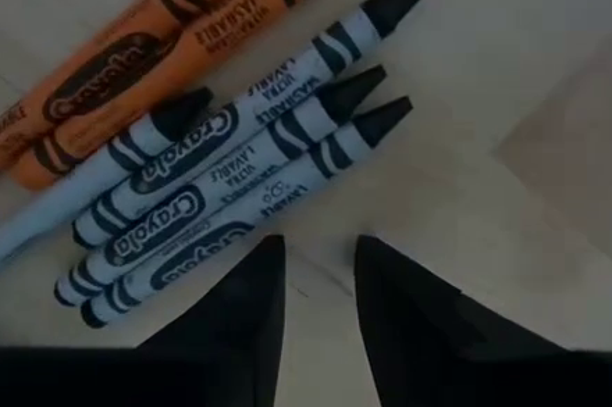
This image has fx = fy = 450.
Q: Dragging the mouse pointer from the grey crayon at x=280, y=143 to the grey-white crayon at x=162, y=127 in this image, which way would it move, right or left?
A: Left
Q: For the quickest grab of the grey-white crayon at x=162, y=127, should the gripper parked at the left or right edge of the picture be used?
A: Left
